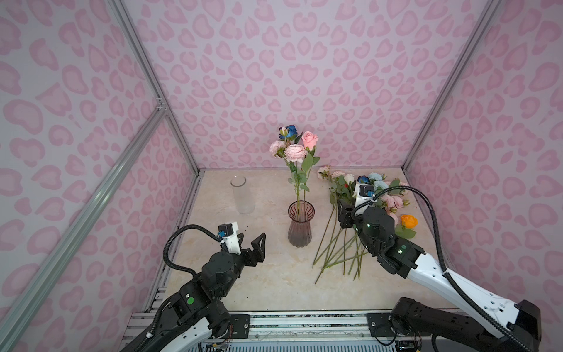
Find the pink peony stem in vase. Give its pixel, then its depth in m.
(292, 153), 0.720 m
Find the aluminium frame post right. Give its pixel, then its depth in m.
(431, 118), 1.002 m
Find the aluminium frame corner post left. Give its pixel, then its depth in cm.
(146, 62), 81.5 cm
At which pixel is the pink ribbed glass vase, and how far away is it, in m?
(301, 212), 0.848 m
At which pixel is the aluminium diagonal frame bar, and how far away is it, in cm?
(69, 241), 53.0 cm
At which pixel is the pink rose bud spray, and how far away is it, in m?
(324, 172), 1.167 m
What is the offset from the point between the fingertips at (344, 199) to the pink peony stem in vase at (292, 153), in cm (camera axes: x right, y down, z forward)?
-17.6, -15.2, -1.8
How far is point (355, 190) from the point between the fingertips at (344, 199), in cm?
10.1
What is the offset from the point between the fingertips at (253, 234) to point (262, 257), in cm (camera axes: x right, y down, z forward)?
3.8, 5.1, -7.9
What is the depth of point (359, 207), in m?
0.60
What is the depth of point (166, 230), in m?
1.00
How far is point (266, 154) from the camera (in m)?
1.19
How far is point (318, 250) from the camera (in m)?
0.92
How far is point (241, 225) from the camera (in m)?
1.01
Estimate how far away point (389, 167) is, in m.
1.27
